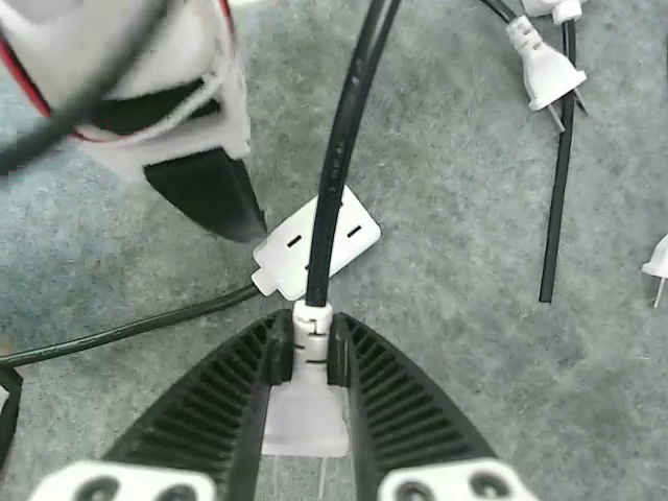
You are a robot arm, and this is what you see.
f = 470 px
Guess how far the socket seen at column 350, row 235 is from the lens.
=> 7.7 inches.
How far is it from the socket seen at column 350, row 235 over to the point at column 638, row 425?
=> 6.3 inches.
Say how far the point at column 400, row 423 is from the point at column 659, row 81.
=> 8.9 inches.
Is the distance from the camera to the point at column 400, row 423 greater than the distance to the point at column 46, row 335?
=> No.
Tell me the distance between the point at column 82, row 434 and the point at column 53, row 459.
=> 0.7 inches.
